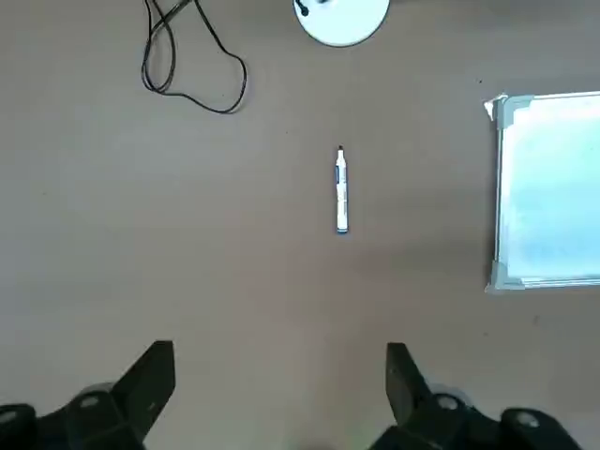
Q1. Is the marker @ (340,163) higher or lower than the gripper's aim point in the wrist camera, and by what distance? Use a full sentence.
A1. The gripper's vertical error to the marker @ (340,163), expressed in its own frame, is 101 millimeters up.

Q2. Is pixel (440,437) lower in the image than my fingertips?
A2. Yes.

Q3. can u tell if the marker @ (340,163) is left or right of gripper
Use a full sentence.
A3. To center on the marker @ (340,163), the arm must translate right.

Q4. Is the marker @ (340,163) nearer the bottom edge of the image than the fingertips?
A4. No.

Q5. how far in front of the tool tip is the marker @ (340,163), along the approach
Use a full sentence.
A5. Projected onto the approach axis, the distance from the fingertips to the marker @ (340,163) comes to 424 millimeters.

